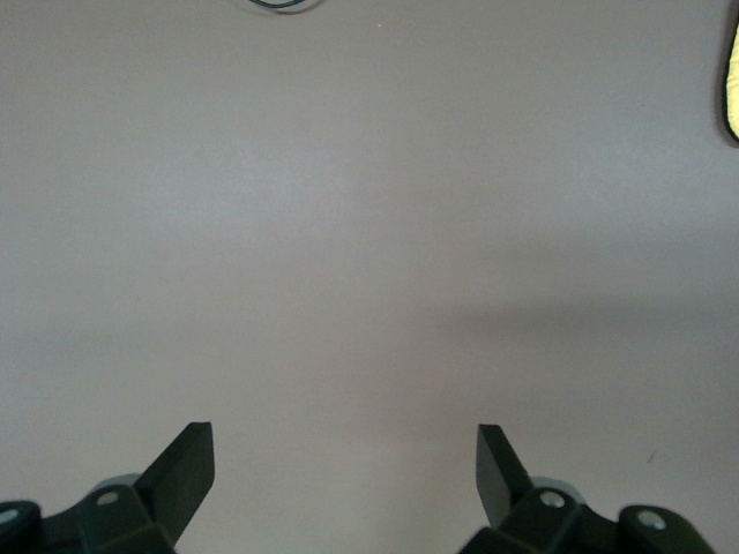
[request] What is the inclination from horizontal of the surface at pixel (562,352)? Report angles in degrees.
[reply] approximately 0 degrees
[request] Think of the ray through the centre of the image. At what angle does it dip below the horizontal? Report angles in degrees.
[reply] approximately 81 degrees
